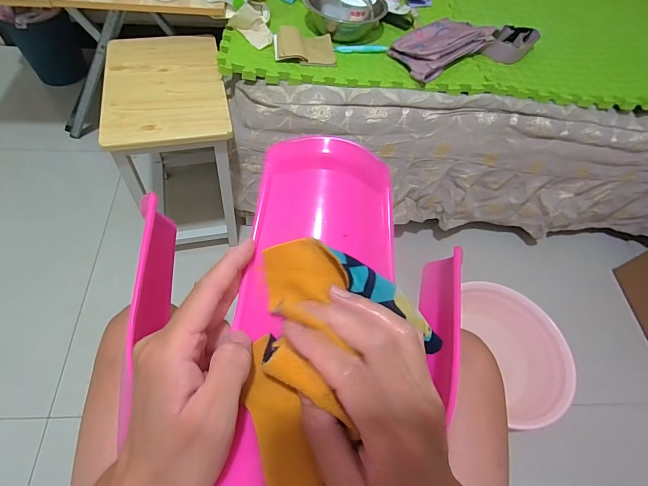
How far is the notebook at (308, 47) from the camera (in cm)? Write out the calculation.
Endpoints: (273, 42), (333, 49)
True span ~ 13.3 cm
Span in pixels = sqrt((333 - 273)**2 + (49 - 42)**2) = 60 px
Focal length ~ 360 px
Distance = focal length * true span / span in pixels = 360 * 13.3 / 60 = 79.8 cm
